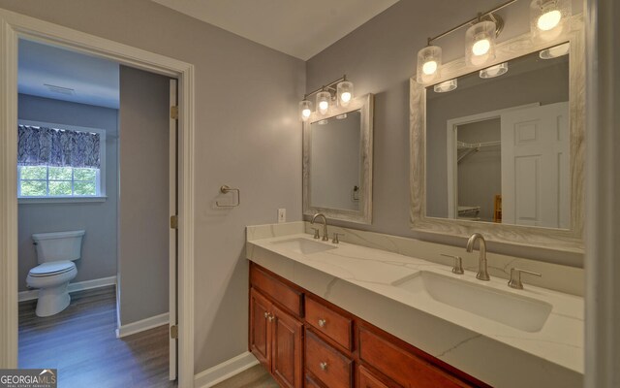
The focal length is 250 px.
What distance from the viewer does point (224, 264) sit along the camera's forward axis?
185 cm

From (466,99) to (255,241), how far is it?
1.62 meters

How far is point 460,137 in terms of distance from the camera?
1329 mm

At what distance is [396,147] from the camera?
1.59 metres

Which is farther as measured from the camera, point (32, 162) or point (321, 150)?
point (32, 162)

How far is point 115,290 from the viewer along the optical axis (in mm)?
3238

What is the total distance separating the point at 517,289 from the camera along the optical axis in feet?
3.35

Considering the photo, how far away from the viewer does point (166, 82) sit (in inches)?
96.8

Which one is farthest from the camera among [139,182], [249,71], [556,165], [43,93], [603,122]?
[43,93]

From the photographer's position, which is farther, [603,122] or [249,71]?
[249,71]

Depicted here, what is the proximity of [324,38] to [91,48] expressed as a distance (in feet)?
4.83

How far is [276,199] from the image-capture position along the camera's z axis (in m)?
2.11

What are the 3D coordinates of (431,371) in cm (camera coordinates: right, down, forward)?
(41, 60, 85)

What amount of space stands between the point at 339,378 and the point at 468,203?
1060mm

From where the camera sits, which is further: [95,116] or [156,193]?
[95,116]

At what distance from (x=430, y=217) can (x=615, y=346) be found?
1150 mm

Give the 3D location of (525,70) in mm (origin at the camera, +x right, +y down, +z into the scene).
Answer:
(950, -544, 1116)

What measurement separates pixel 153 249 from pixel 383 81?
249 cm

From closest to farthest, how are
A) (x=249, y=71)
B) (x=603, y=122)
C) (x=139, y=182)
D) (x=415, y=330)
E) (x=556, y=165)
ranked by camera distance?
(x=603, y=122) → (x=415, y=330) → (x=556, y=165) → (x=249, y=71) → (x=139, y=182)

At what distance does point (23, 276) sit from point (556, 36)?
4.86m

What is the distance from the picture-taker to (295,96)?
2.21m

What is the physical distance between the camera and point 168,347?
2162mm

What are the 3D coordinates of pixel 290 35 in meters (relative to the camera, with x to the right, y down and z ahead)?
(-0.15, -1.19, 1.91)
